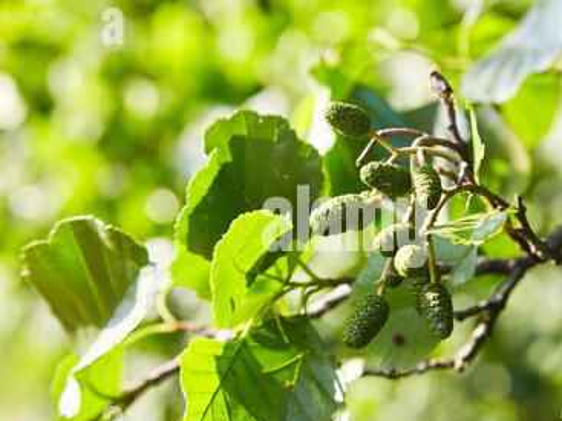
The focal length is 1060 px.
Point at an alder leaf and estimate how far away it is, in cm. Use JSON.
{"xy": [241, 187], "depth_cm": 32.2}
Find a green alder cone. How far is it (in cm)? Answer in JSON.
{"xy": [342, 215], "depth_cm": 27.7}
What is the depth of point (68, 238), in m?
0.345
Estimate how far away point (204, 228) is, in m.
0.321
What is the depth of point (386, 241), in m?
0.274
